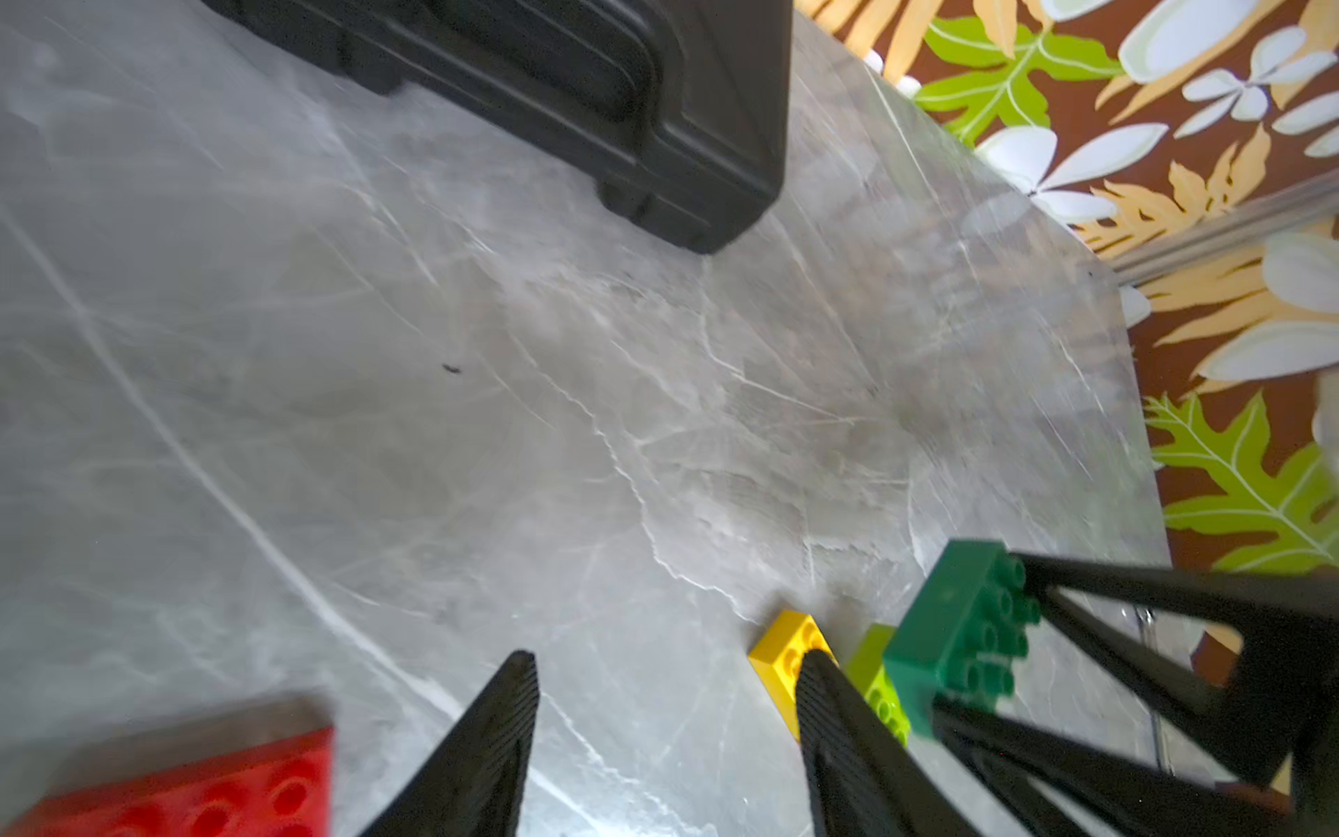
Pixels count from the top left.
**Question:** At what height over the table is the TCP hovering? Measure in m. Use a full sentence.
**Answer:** The tool tip's height over the table is 0.108 meters.

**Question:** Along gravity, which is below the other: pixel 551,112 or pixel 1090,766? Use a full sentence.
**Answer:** The one that's lower is pixel 551,112.

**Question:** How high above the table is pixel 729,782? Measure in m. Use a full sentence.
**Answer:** Measured up from the table, pixel 729,782 is at 0.000 meters.

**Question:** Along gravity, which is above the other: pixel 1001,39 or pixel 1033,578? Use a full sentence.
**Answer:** Of pixel 1001,39 and pixel 1033,578, pixel 1033,578 is higher.

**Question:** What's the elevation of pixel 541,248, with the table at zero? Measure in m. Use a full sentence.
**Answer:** Pixel 541,248 is 0.000 meters above the table.

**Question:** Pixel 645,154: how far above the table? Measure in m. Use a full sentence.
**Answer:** Pixel 645,154 is 0.049 meters above the table.

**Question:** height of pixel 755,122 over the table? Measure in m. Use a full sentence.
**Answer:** Measured up from the table, pixel 755,122 is at 0.066 meters.

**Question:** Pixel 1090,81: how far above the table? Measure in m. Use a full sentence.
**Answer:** Measured up from the table, pixel 1090,81 is at 0.084 meters.

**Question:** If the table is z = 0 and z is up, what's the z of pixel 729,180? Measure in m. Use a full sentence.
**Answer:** Pixel 729,180 is 0.058 meters above the table.

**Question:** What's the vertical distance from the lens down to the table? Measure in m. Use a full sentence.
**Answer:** The lens's height over the table is 0.199 meters.

